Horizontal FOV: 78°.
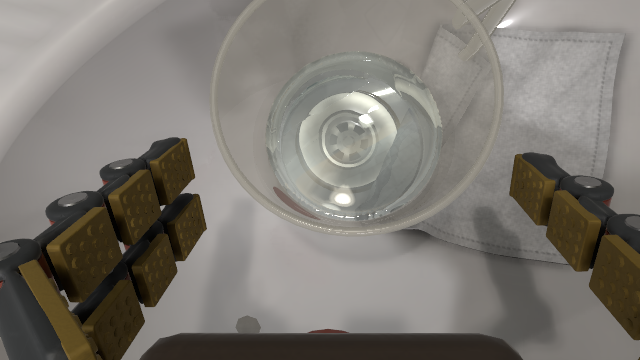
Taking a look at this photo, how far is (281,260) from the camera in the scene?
262 millimetres

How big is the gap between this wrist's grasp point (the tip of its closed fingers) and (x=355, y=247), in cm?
10.6

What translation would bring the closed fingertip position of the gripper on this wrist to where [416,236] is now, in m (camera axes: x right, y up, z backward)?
(0.051, -0.037, -0.091)

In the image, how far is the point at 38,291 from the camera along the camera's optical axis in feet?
0.26

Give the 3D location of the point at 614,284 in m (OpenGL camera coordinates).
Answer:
(0.076, -0.027, -0.102)

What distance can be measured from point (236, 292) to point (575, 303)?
7.44 inches

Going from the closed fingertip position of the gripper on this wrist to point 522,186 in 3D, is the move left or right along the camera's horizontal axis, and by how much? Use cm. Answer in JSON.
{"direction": "right", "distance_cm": 6.5}

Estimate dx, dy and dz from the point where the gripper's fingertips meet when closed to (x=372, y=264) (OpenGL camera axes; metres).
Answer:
(0.022, -0.055, -0.089)

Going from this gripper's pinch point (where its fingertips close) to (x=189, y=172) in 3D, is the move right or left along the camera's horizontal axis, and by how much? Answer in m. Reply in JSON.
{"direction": "left", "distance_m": 0.067}

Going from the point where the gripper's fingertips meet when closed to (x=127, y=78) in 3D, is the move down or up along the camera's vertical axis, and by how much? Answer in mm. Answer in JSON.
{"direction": "up", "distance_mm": 51}

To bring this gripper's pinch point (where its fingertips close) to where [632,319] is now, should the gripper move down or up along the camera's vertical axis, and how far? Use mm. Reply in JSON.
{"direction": "down", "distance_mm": 34}

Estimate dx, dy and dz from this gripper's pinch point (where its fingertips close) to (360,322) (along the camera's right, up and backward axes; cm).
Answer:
(1.2, -8.6, -7.1)

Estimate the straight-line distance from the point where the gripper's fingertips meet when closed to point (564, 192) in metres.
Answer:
0.08

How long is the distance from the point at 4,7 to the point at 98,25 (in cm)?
4.5

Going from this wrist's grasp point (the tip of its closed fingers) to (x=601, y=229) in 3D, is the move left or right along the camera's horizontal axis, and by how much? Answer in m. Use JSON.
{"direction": "right", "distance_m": 0.069}

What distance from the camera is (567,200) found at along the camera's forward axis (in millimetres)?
123

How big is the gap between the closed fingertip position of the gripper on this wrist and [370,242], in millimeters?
106

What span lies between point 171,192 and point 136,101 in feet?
0.29

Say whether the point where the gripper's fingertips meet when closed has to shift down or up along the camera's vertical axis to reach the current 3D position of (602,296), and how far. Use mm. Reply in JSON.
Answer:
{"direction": "down", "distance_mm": 32}

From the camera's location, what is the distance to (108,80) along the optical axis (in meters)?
0.19
